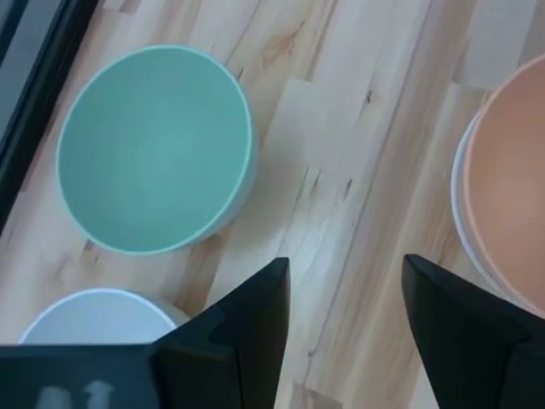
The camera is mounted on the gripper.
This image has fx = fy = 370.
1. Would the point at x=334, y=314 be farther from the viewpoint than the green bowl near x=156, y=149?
no
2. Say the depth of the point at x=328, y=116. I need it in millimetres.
About 305mm.
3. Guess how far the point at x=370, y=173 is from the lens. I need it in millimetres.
Somewhere near 287mm.
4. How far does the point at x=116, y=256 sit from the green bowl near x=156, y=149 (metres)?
About 0.102m.
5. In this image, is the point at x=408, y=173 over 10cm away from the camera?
yes
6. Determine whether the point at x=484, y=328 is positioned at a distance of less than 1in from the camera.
no
